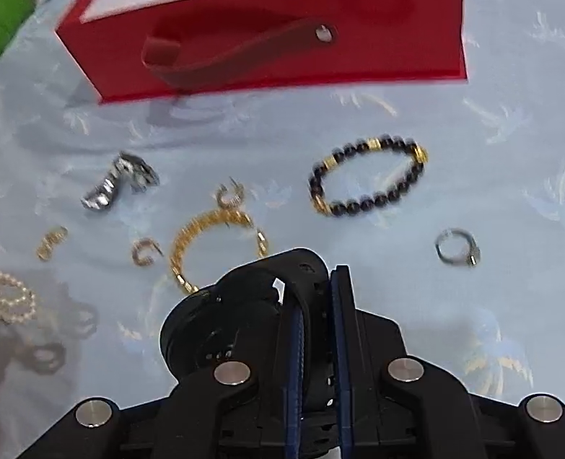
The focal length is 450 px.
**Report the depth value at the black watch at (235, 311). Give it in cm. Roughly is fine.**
13 centimeters.

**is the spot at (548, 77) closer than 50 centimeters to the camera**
Yes.

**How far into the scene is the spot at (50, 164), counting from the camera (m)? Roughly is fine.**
0.36 meters.

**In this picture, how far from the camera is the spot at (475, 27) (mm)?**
323 millimeters.

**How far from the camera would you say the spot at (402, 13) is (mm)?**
256 millimeters.

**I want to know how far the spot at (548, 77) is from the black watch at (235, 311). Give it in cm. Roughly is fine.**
29 centimeters.

